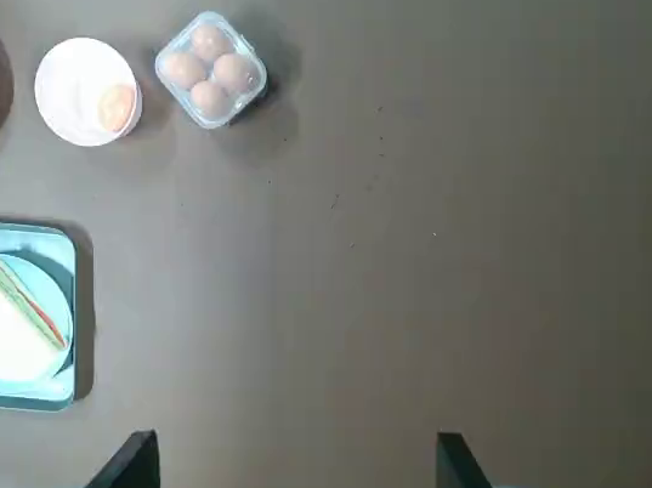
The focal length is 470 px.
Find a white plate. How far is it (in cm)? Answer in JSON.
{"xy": [75, 72], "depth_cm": 55.8}
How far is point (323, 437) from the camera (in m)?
0.64
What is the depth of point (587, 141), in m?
0.58
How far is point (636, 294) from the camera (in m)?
0.60
